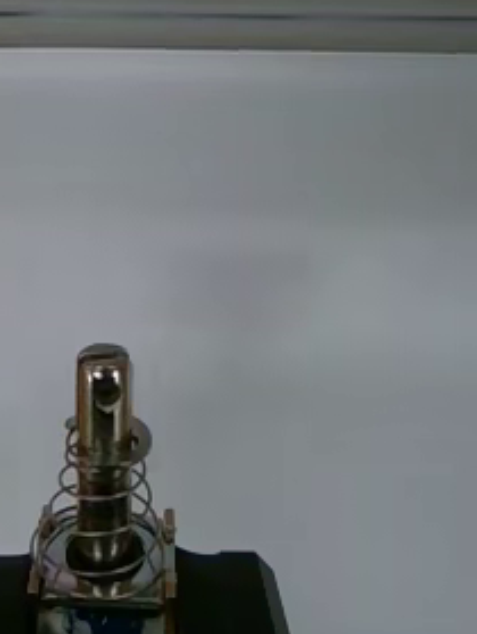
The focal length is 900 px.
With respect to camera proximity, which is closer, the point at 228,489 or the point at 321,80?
the point at 321,80

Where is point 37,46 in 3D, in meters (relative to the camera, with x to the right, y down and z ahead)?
(-0.027, -0.037, 0.117)

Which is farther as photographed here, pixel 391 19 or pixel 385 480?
pixel 385 480

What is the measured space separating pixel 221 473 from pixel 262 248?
3.9cm

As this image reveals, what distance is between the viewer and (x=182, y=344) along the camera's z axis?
0.14 m

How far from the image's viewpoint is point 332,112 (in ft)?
0.42

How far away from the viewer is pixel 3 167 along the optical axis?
12.4 centimetres

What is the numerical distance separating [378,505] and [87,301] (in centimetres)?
6.1

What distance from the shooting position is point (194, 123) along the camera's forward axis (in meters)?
0.13

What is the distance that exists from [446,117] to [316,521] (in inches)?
2.76

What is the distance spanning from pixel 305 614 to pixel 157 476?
0.127ft

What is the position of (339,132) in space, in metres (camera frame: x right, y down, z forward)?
(0.015, -0.027, 0.130)

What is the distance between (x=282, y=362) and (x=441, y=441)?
3.1 cm

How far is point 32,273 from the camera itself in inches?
5.20

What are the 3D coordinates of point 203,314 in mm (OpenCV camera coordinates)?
(-6, -1, 139)

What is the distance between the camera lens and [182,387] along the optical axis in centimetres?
14.4

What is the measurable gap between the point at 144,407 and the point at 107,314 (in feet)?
0.06

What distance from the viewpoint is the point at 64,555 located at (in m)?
0.10

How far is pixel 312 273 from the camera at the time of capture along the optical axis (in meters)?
0.14

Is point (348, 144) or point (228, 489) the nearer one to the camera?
point (348, 144)

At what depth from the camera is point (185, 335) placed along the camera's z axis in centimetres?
14.0
